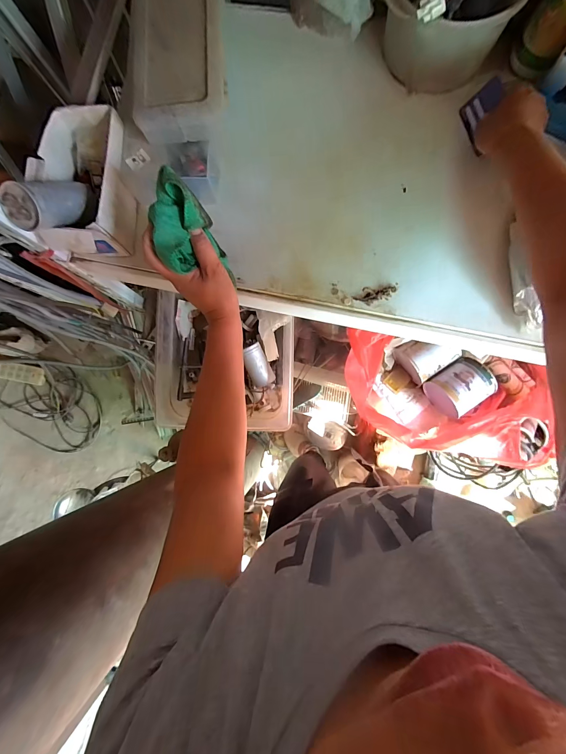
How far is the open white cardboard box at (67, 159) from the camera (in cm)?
43.9
